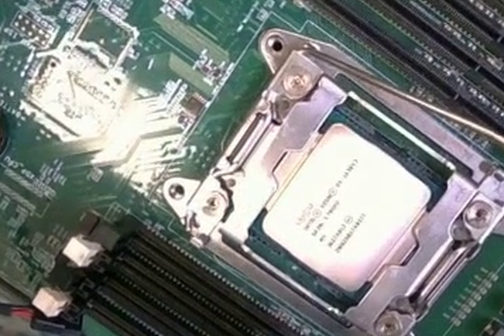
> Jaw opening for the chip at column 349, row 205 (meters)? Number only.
0.039
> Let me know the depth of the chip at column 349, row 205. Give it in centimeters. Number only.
17.1
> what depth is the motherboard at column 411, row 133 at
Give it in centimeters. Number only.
16.9
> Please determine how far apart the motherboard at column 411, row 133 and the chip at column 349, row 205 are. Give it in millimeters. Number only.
29
